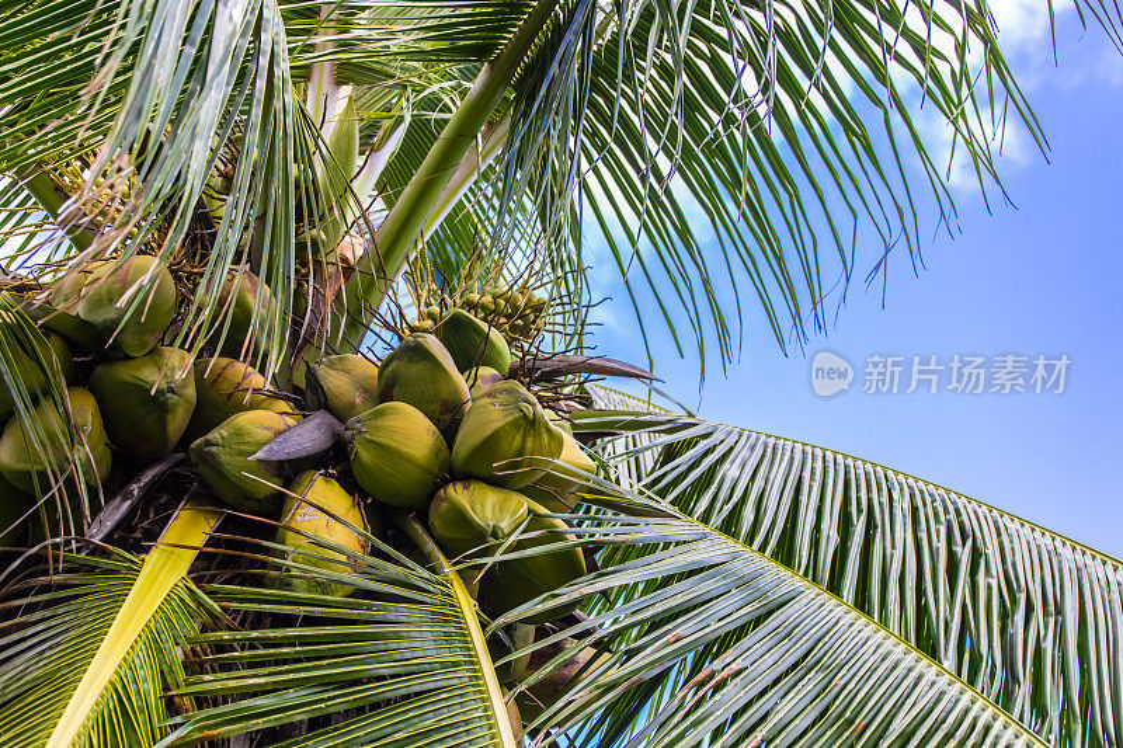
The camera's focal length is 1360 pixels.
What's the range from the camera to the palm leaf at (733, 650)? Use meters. 2.49 m.
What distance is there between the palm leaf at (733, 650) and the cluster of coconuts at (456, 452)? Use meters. 0.67 m.
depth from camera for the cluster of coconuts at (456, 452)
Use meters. 2.72 m.
